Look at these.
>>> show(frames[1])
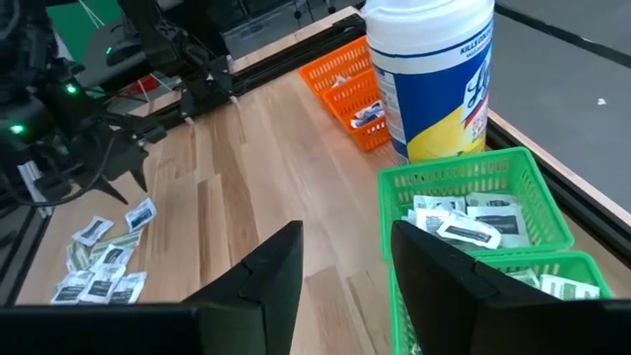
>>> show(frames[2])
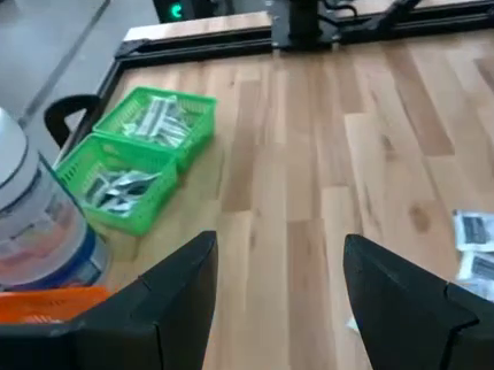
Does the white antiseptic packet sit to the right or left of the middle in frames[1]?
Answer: right
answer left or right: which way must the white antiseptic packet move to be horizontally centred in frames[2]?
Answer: left
